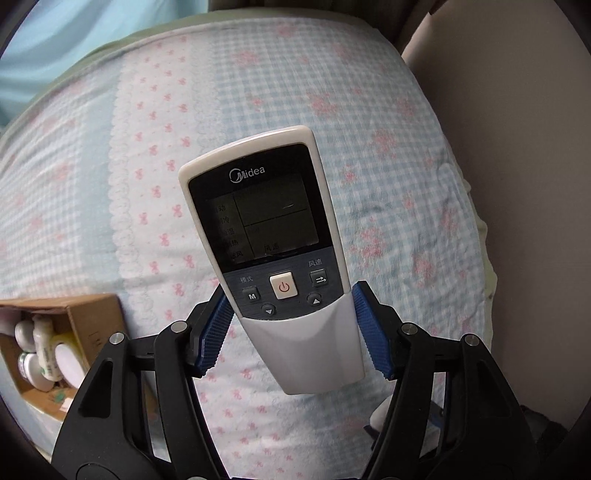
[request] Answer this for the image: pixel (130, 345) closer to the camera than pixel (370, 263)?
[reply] yes
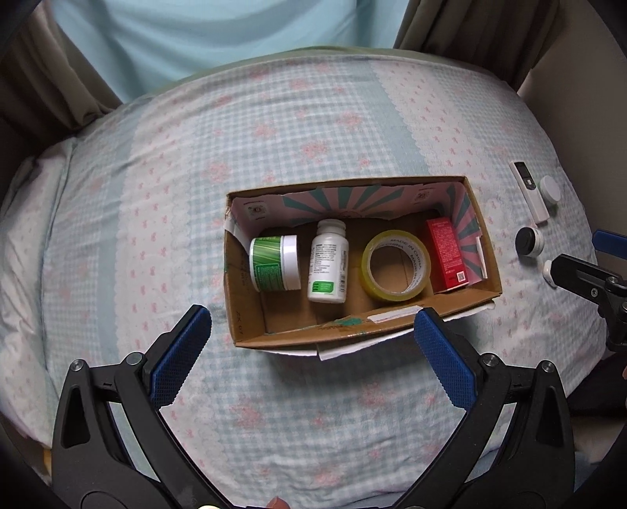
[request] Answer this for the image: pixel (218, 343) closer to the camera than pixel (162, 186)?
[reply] yes
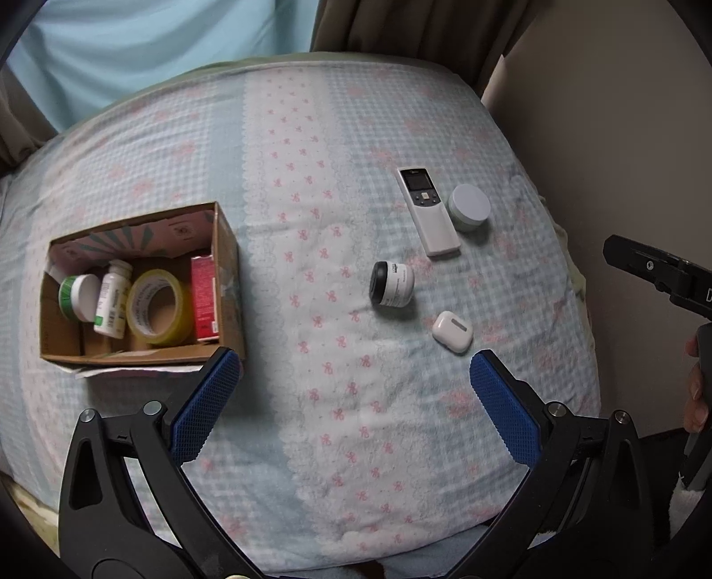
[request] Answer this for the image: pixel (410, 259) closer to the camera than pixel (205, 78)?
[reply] yes
